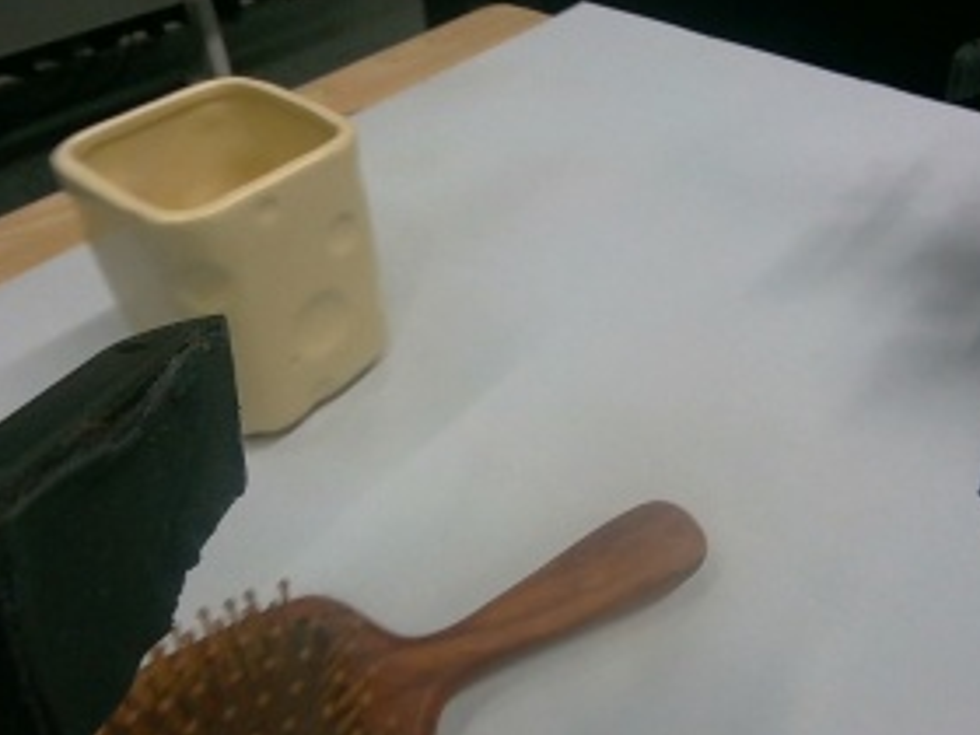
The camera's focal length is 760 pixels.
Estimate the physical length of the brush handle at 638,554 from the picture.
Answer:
10.2cm
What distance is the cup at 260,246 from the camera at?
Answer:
25.1cm
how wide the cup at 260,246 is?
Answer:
9.7cm
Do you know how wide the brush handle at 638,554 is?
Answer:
2.2cm
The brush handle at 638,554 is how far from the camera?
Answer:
25.2cm
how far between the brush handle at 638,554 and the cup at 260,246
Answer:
16.1cm
